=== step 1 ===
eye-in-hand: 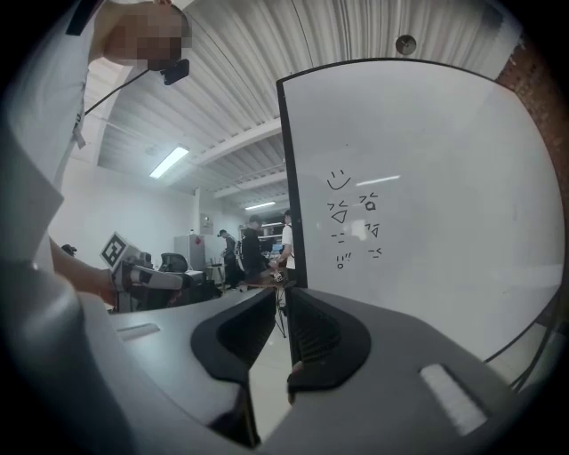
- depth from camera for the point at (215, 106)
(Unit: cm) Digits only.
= 121
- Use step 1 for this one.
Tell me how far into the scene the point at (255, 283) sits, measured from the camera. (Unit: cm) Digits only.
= 153
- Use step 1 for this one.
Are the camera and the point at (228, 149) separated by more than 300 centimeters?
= No.
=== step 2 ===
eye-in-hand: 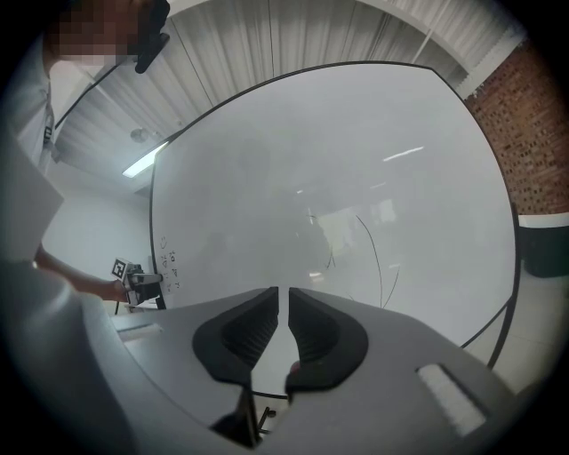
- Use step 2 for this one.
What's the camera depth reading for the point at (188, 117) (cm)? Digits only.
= 112
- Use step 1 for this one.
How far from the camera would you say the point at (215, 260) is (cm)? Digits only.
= 346
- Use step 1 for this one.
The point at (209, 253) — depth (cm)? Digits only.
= 331
